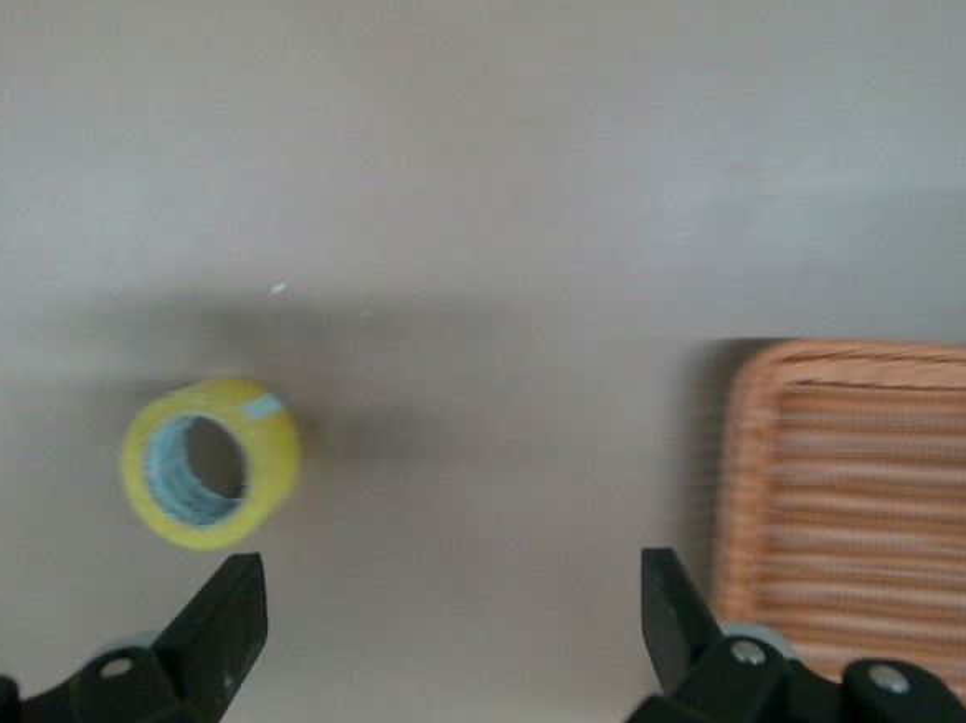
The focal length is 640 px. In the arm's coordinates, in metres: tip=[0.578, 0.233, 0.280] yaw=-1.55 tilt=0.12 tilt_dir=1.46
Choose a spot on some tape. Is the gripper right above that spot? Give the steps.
Tape: pixel (200, 517)
Where the gripper would land: (524, 378)
Offset right in the picture ≈ -0.216 m
Offset up in the picture ≈ -0.091 m
Picture right, in the arm's axes = (cos(yaw), sin(yaw)) = (cos(-1.55), sin(-1.55)) = (0.021, -1.000)
Picture up, in the arm's axes = (-sin(yaw), cos(yaw)) = (1.000, 0.021)
Move = offset right × picture right + offset up × picture up = -0.216 × (0.021, -1.000) + (-0.091) × (1.000, 0.021) = (-0.096, 0.214) m
Goal = tip + move = (0.578, 0.233) + (-0.096, 0.214) = (0.482, 0.447) m
Length of the move = √((-0.096)² + 0.214²) = 0.235 m
Lined up (within 0.02 m)? 0.235 ≥ 0.02, so no
